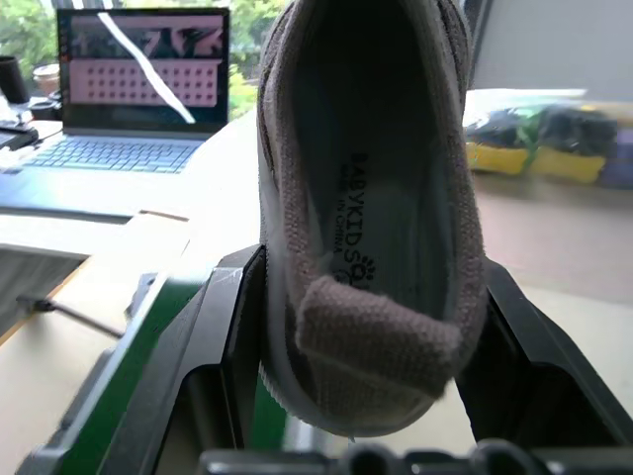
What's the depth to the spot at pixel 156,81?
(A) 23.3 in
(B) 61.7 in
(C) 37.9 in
(A)
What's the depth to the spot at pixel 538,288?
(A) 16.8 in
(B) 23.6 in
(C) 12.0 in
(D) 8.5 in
(C)
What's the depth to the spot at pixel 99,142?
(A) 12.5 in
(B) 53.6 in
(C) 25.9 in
(C)
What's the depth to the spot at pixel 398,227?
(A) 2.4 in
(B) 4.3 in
(B)
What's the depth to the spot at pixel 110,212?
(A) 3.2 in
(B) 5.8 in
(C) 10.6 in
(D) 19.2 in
(D)
